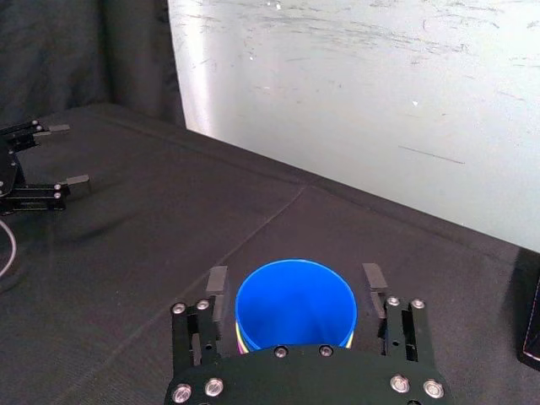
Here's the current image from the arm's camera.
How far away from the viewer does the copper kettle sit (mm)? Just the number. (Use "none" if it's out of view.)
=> none
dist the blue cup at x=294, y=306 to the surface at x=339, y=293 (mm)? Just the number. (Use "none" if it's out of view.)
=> 40
